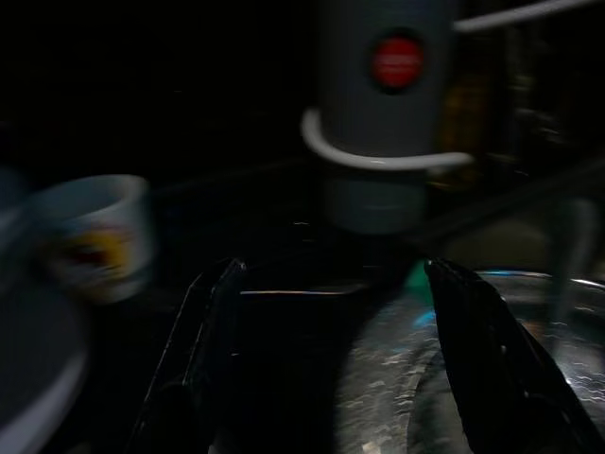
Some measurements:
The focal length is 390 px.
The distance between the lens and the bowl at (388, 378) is 15.4 centimeters.
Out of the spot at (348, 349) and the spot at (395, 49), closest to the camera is the spot at (348, 349).
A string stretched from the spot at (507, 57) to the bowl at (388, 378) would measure 47.0 centimeters.
